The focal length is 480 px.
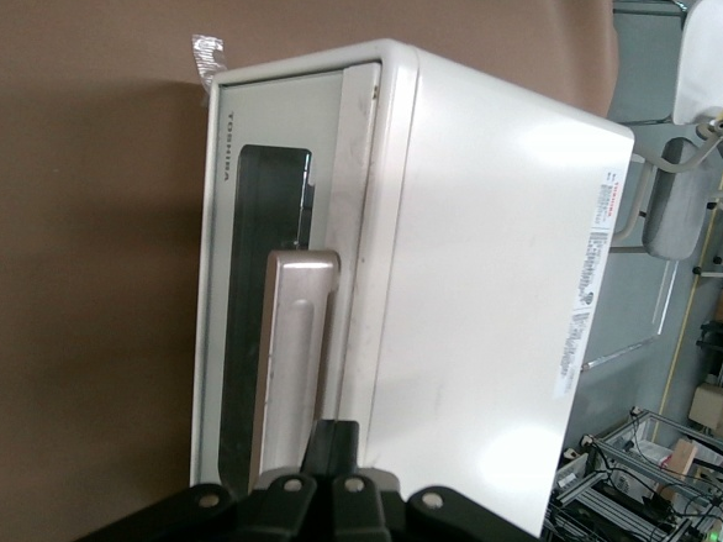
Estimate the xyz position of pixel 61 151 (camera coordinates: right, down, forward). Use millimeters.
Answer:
(-182, -73, 290)

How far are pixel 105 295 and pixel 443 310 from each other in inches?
9.33

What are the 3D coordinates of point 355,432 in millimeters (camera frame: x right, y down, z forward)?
(-2, 48, 140)

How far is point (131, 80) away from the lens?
30.5 centimetres

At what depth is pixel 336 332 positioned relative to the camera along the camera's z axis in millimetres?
196

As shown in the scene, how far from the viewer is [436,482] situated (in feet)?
0.801

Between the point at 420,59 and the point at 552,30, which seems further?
the point at 552,30

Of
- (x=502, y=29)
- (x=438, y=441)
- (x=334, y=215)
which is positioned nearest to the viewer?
(x=334, y=215)

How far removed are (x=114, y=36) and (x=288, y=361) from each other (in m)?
0.240

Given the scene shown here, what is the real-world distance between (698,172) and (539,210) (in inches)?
79.84

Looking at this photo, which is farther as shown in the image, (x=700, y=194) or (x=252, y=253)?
(x=700, y=194)

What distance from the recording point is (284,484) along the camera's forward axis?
0.107 m

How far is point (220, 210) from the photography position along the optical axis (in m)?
0.312

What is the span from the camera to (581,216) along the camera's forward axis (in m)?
0.272

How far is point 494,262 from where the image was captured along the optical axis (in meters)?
0.229

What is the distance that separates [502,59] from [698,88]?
1.487 metres

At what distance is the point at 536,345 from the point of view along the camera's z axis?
10.74 inches

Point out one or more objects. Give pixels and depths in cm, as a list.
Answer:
- shut oven door (273, 288): 18.6 cm
